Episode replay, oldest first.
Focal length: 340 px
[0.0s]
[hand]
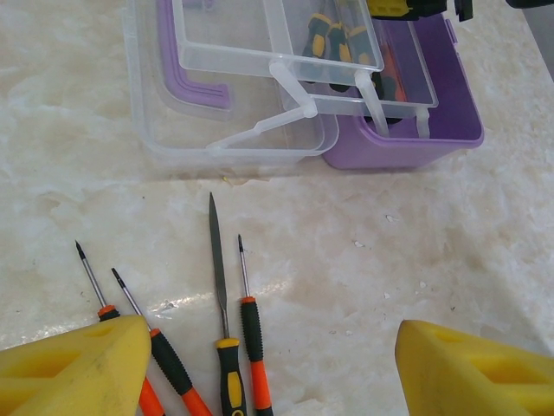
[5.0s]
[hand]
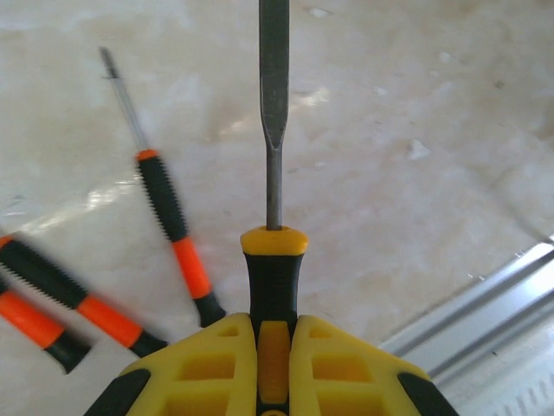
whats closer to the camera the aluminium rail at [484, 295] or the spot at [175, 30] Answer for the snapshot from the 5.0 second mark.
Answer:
the spot at [175, 30]
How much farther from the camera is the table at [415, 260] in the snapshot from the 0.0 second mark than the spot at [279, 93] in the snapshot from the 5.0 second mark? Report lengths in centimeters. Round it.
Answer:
27 cm
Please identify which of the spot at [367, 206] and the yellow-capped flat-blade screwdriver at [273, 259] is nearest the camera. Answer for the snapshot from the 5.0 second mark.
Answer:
the yellow-capped flat-blade screwdriver at [273, 259]
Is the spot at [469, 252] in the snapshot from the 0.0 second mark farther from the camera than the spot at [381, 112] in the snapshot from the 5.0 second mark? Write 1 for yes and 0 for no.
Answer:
1
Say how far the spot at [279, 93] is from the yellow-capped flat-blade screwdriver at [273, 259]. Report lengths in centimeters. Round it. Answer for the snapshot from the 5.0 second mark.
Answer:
4 cm
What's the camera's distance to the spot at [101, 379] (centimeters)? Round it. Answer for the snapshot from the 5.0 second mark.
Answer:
18 cm
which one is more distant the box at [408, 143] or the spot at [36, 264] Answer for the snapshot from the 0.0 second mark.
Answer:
the box at [408, 143]
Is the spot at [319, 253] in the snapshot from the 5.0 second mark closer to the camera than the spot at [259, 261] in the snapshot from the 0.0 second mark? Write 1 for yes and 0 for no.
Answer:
1
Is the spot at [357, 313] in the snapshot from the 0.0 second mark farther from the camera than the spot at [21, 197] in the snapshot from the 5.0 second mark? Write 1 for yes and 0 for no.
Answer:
1
